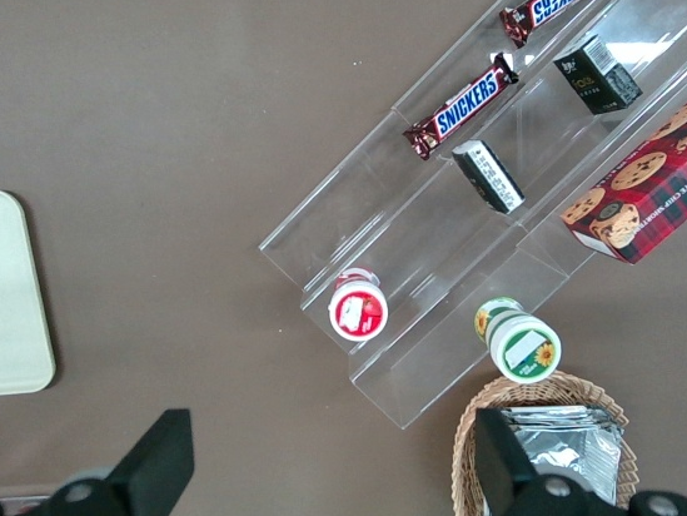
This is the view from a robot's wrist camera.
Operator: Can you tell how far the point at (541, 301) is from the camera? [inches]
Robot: 18.8 inches.
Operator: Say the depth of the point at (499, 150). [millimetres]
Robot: 578 millimetres.
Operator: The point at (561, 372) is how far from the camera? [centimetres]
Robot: 61.7 centimetres.
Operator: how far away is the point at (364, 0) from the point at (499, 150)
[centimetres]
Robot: 23.1 centimetres.
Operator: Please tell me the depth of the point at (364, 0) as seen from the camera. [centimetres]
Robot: 55.3 centimetres.
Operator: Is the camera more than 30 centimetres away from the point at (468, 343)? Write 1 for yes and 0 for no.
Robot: 1
